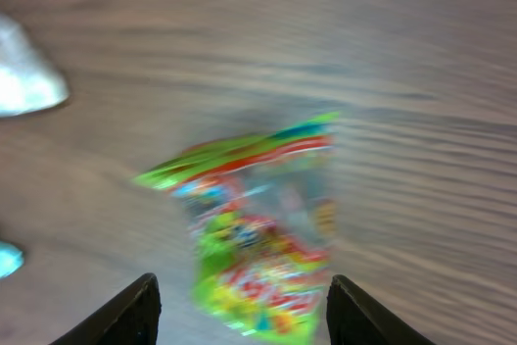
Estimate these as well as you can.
sideways alignment to the packet at (262, 298) (m) = right 0.015
the packet at (262, 298) vertical offset from gripper line, end-effector frame (m) = down 0.108
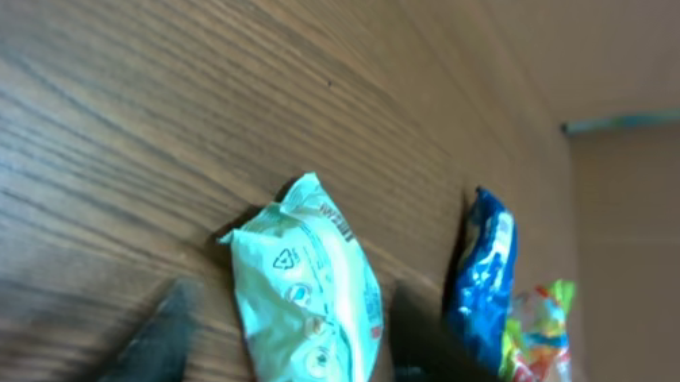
sideways alignment to the teal packet (m) = right 0.009
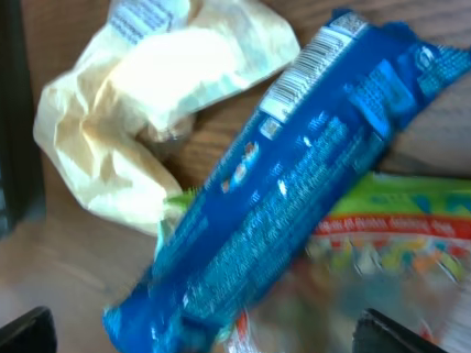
sideways alignment to the blue packet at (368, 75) (m) = right 0.056
